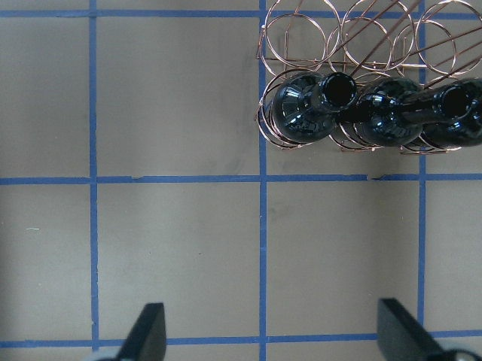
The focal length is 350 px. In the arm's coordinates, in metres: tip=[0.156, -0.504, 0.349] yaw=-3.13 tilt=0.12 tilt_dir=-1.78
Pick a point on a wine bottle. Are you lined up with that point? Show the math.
Wine bottle: pixel (317, 92)
Spot straight below the gripper: (245, 227)
Offset right in the image ≈ 0.048 m
Offset up in the image ≈ 0.128 m
Image right, in the arm's axes = (cos(yaw), sin(yaw)) = (cos(-3.13), sin(-3.13)) = (-1.000, -0.012)
Image up, in the arm's axes = (-sin(yaw), cos(yaw)) = (0.012, -1.000)
Move = offset right · image right + offset up · image up = 0.048 · (-1.000, -0.012) + 0.128 · (0.012, -1.000) = (-0.046, -0.129) m
Target = tip + move = (0.156, -0.504) + (-0.046, -0.129) = (0.110, -0.633) m
Length of the move = √((-0.046)² + (-0.129)²) = 0.137 m
Lined up (within 0.02 m)? 0.137 ≥ 0.02, so no
